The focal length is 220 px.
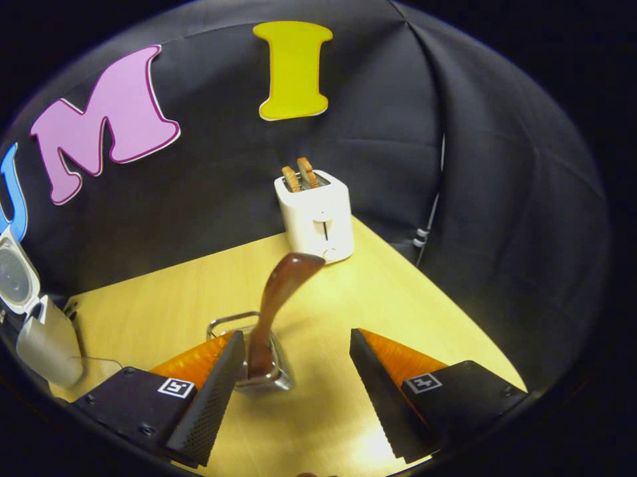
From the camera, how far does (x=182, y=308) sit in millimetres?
352

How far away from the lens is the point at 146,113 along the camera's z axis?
0.216 meters

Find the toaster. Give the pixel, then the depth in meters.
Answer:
[316, 215], 0.362 meters

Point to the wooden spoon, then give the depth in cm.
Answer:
[277, 298], 15.9 cm

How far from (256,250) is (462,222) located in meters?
0.562

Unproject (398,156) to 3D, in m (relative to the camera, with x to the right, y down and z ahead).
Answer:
(0.218, -0.246, 0.503)

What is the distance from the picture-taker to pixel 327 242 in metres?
0.396

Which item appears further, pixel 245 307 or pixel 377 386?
pixel 245 307

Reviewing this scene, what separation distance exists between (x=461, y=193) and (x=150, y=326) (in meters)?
0.818

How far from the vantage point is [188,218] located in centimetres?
42.8

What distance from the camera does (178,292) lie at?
1.296 ft

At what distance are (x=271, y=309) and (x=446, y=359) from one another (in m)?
0.264

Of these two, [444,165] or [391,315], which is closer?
[391,315]

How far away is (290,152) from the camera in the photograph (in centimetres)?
45.1

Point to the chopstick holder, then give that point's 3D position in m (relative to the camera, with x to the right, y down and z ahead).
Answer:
(254,371), at (-0.057, 0.146, 0.162)

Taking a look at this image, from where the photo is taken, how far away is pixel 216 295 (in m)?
0.386

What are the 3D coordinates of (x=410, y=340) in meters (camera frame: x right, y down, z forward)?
(0.140, 0.166, 0.260)

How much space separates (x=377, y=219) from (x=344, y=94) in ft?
1.326

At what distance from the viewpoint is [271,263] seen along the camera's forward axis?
465 mm

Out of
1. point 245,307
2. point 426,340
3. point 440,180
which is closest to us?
point 426,340
